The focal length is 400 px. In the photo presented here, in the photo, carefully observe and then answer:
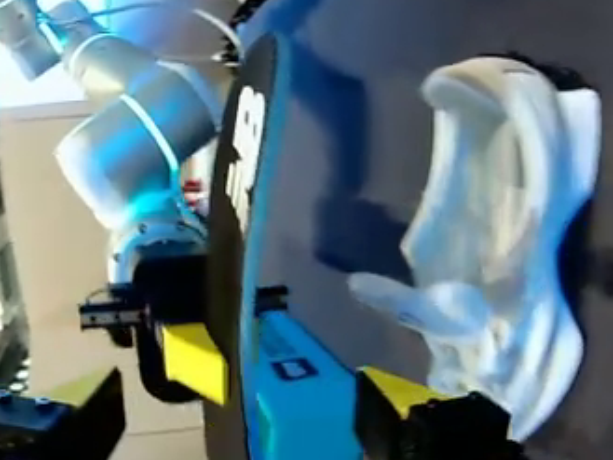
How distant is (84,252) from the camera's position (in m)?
2.230

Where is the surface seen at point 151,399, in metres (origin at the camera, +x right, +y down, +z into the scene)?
(-0.994, 1.149, 2.315)

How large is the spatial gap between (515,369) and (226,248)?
19.5 centimetres

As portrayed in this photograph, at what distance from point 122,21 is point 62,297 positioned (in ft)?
5.994

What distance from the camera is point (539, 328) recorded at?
20.7cm

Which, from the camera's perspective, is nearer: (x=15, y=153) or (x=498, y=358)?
(x=498, y=358)

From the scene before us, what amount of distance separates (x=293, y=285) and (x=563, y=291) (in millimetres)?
526

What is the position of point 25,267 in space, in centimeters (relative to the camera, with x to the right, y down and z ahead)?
(-181.7, 25.8, 209.0)

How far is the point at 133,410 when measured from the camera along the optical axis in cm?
222.4

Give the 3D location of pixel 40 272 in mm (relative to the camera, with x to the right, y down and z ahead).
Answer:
(-1729, 295, 2148)

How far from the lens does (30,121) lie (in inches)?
70.38

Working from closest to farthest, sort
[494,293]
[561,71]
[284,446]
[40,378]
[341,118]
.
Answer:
[494,293], [561,71], [284,446], [341,118], [40,378]

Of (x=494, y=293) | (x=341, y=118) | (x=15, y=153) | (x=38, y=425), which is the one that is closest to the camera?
(x=38, y=425)

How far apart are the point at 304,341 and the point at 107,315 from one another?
1.480 ft

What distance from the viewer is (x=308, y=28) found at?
0.596 m

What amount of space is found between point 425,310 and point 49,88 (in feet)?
6.922

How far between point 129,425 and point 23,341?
449.1 cm

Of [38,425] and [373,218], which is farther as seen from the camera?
[373,218]

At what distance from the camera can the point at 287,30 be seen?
67.3 centimetres

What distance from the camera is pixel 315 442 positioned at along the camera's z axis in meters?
0.450

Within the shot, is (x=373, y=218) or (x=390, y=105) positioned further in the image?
(x=373, y=218)

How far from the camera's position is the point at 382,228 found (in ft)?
1.517

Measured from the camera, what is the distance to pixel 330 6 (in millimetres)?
520
